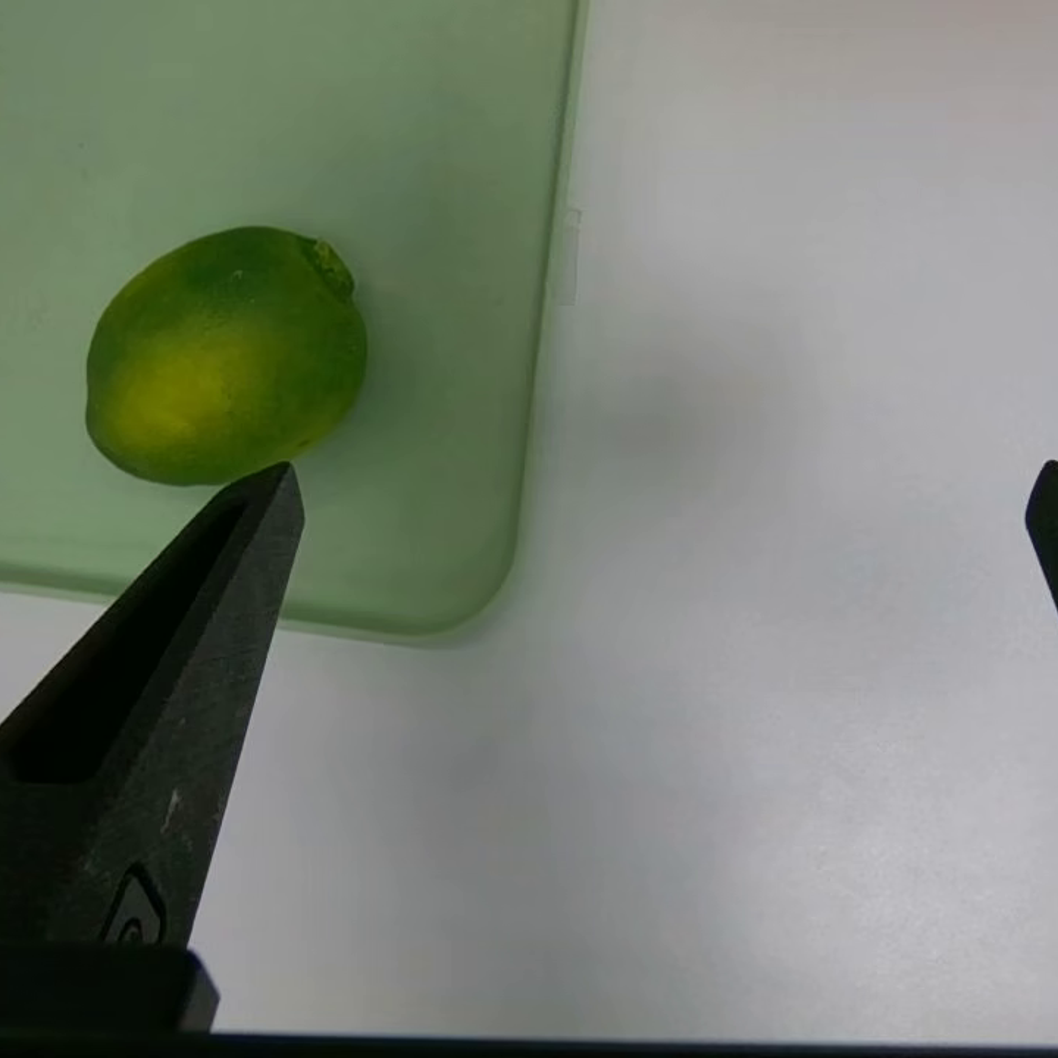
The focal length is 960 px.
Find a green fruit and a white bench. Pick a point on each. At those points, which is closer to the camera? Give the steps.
Green fruit: at (228, 357), depth ~ 25.1 cm
White bench: at (748, 766), depth ~ 29.1 cm
Depths: 25.1 < 29.1
Closer: green fruit
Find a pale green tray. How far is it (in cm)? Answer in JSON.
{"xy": [426, 484], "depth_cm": 30.5}
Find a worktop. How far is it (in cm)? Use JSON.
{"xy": [808, 707], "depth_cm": 29.0}
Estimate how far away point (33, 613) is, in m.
0.321
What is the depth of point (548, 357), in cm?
30.2
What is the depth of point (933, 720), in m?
0.285
